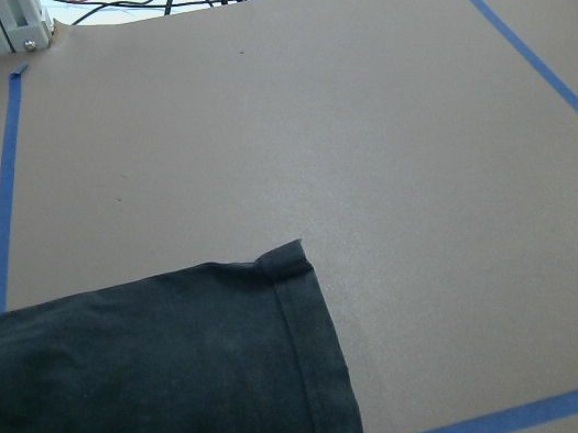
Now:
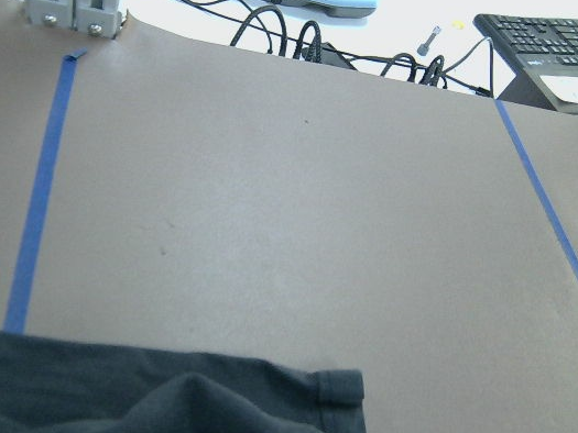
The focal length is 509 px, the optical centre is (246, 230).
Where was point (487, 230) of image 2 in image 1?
[451, 84]
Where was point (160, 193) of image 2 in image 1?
[110, 155]
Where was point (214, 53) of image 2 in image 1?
[145, 27]
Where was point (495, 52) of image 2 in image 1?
out of view
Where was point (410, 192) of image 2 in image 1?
[360, 77]
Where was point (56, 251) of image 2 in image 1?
[25, 227]
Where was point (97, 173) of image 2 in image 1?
[52, 156]
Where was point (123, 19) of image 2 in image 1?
[52, 27]
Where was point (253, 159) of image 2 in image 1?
[195, 100]
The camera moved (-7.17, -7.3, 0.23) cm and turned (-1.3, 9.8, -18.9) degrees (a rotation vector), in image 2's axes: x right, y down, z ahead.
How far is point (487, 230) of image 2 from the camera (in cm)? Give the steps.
Same point in image 1: (451, 84)
Lens distortion: small
Corrected for the turn = (451, 84) rotated by (1.3, -9.8, 18.9) degrees = (393, 137)
Parallax in x = 393 − 487 = -94 px
Pixels from centre = 393 − 246 = 147 px
Depth = (focal length × move right − pixels from centre × move ahead) / parallax = (509 × (-7.17) − 147 × 0.23) / (-94) = (-3649.53 − 33.81) / (-94) = -3683.34 / (-94) = 39.2 cm
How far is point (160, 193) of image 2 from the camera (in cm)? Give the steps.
Same point in image 1: (110, 155)
Lens distortion: small
Corrected for the turn = (110, 155) rotated by (1.3, -9.8, 18.9) degrees = (49, 81)
Parallax in y = 81 − 193 = -112 px
Pixels from centre = 81 − 230 = -149 px
Depth = (focal length × move down − pixels from centre × move ahead) / parallax = (509 × (-7.3) − (-149) × 0.23) / (-112) = (-3715.7 − (-34.27)) / (-112) = -3681.43 / (-112) = 32.9 cm
